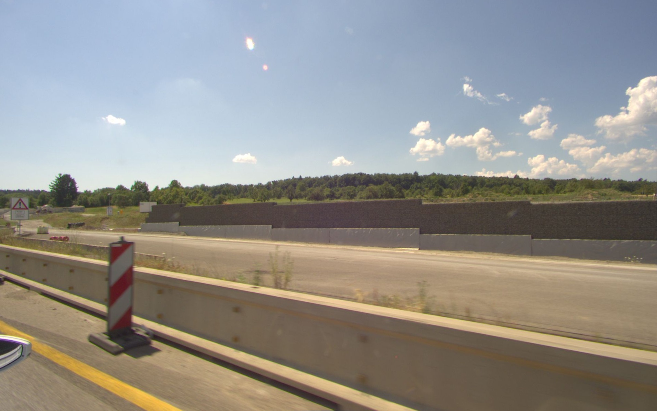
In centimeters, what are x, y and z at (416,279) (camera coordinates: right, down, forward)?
(432, 318, 1650)

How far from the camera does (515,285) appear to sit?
15.4 metres

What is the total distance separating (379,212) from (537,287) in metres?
23.0

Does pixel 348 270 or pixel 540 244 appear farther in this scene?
pixel 540 244

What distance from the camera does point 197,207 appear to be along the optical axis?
2115 inches

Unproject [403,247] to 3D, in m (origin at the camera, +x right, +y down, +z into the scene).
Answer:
(7.93, 3.60, 35.81)

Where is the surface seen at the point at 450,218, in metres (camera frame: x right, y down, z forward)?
(12.16, 0.65, 33.64)

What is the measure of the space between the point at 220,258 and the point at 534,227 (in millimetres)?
26679

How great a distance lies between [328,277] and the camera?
54.6 ft

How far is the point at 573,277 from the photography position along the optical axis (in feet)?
59.5

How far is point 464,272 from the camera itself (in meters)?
19.1

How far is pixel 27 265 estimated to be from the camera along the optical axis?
25.9 feet

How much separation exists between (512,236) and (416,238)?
883 cm

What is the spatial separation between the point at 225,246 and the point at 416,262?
18.8 m

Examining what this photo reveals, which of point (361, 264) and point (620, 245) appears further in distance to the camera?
point (620, 245)

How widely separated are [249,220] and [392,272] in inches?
1291

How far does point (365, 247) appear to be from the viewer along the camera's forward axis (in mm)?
34464

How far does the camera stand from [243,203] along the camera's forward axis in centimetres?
4851

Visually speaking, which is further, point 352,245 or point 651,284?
point 352,245

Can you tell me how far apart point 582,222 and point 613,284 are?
14.1 m

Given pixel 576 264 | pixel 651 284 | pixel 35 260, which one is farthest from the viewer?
pixel 576 264

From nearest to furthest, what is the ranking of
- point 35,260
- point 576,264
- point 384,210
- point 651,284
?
point 35,260 < point 651,284 < point 576,264 < point 384,210

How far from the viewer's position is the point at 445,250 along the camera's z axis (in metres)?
33.5
